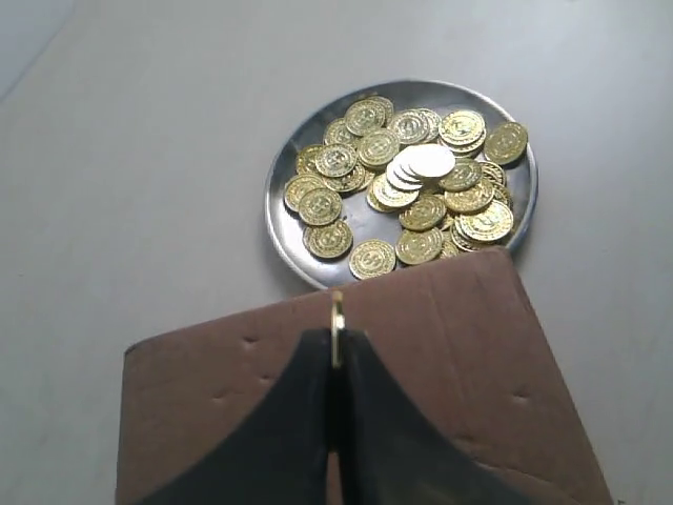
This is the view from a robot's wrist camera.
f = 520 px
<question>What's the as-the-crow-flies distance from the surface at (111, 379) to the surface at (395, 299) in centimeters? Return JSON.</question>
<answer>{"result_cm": 24.2}</answer>
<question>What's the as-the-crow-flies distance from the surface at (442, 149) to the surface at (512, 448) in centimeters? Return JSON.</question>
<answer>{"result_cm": 24.6}</answer>
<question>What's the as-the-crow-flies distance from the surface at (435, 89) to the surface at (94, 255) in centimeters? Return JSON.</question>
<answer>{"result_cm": 31.7}</answer>
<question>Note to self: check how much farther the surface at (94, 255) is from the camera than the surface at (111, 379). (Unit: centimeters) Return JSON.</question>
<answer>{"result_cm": 6.4}</answer>
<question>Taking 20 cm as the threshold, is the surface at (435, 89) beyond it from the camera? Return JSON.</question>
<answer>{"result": true}</answer>
